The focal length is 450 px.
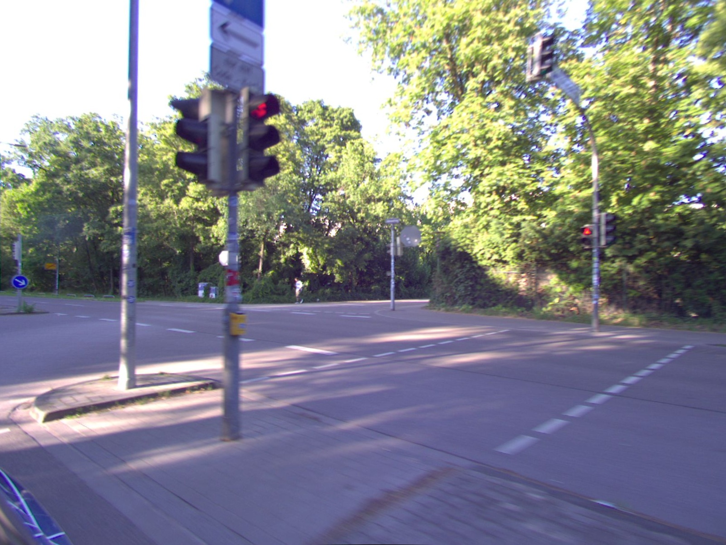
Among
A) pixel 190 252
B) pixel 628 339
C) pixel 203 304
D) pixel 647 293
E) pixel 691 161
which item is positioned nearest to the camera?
pixel 628 339

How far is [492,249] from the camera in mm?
16978

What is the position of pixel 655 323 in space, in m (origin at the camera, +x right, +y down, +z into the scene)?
(8.90, 1.49, 13.47)

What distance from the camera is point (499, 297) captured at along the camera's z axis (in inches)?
828

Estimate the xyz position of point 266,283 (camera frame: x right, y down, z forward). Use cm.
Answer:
(-650, 70, 3072)

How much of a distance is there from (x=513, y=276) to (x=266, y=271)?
23.0m

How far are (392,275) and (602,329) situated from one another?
90.5 ft

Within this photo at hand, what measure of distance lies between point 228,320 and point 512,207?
1168cm

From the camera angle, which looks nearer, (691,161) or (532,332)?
(532,332)

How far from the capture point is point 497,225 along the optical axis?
16948mm

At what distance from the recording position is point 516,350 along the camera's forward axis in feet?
31.1

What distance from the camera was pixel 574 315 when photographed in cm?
1555

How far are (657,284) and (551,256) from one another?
11.0ft

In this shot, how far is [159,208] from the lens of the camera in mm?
37230

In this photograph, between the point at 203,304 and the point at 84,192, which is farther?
the point at 84,192

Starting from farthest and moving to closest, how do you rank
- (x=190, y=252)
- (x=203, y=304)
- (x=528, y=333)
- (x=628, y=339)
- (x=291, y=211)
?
(x=190, y=252)
(x=203, y=304)
(x=291, y=211)
(x=528, y=333)
(x=628, y=339)

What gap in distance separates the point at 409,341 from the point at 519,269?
7.71 metres

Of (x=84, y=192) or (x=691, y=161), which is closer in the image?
(x=691, y=161)

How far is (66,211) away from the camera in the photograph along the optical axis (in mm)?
44245

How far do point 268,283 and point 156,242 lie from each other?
988 cm

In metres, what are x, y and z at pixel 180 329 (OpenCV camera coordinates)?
(-5.75, 1.77, 14.52)

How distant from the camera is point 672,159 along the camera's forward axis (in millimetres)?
12789

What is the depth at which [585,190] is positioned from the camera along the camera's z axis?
14865mm
